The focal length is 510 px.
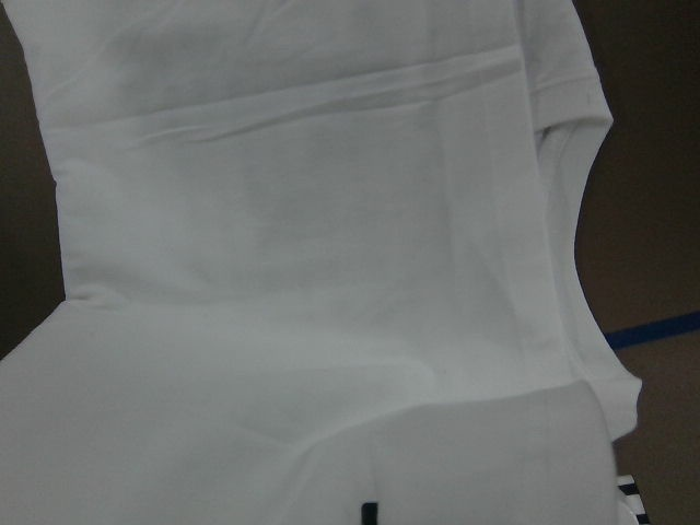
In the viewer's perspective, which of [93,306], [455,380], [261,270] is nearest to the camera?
[455,380]

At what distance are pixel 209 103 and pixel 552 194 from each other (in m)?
0.22

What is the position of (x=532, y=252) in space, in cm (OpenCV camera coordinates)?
(10.1, -0.5, 28.3)

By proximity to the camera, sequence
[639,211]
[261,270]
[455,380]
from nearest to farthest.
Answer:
[639,211] → [455,380] → [261,270]

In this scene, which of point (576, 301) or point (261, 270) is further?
point (261, 270)

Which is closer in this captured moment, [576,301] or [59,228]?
[576,301]

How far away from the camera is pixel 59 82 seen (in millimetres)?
355

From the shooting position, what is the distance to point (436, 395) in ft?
0.99

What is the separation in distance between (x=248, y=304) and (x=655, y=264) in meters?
0.24

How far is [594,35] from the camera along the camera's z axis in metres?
0.26

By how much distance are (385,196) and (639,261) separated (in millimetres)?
143

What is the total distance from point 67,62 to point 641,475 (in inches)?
17.80

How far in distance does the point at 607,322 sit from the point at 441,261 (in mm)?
96

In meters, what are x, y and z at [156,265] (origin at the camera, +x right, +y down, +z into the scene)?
(-0.136, 0.003, 0.354)

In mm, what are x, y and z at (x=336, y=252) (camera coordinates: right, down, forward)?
(-9, -6, 316)

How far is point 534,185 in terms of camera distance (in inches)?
10.96

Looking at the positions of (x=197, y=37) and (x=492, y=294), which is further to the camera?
(x=197, y=37)

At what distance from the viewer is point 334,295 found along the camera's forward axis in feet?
1.06

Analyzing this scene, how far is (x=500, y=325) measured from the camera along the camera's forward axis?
0.29 meters

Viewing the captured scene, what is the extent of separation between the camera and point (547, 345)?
28.7 centimetres

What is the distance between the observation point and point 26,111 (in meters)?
0.37

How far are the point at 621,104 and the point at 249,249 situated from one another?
0.753 ft

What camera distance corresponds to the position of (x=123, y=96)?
0.34m
